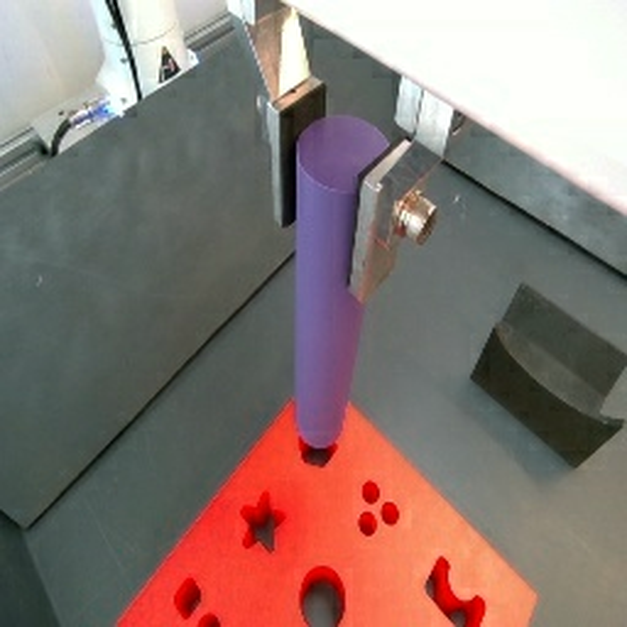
| the red block seen at x=407, y=559 range from camera | 0.304 m |
| camera proximity pixel x=579, y=260 vs pixel x=172, y=206 | Pixel x=172, y=206 |
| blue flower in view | No |
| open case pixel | No open case visible |
